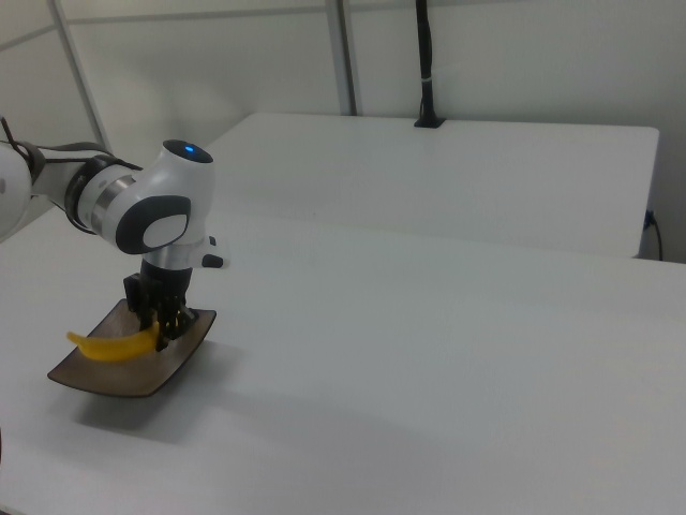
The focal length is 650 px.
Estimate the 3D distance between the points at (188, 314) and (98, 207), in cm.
24.8
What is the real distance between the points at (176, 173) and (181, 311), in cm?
24.9
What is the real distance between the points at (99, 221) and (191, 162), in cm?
14.0
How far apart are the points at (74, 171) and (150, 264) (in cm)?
18.5
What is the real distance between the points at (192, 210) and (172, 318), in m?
0.22
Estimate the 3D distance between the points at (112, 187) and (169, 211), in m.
0.08
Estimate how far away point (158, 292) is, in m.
0.98
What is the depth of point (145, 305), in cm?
102.8
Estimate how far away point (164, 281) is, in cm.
96.8
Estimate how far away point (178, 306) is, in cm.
100.3
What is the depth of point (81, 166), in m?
0.84
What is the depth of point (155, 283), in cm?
96.9
